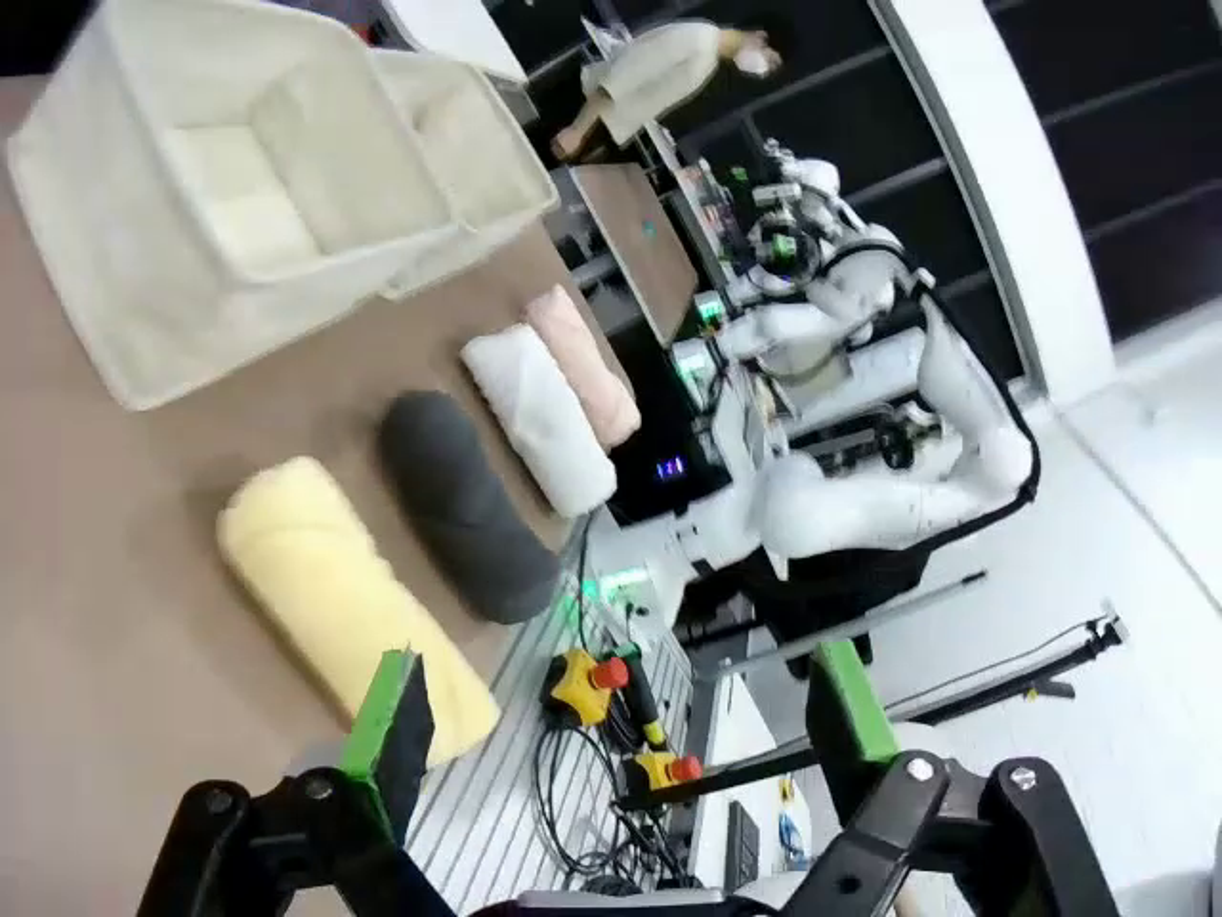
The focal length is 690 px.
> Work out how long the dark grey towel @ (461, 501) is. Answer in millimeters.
210 mm
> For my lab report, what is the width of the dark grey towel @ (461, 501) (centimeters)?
8.3 cm
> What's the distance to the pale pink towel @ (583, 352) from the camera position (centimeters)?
86.7 cm
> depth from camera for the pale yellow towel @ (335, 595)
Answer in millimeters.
374 mm
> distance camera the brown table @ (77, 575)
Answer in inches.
11.0 in
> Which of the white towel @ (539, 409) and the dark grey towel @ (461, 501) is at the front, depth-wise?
the dark grey towel
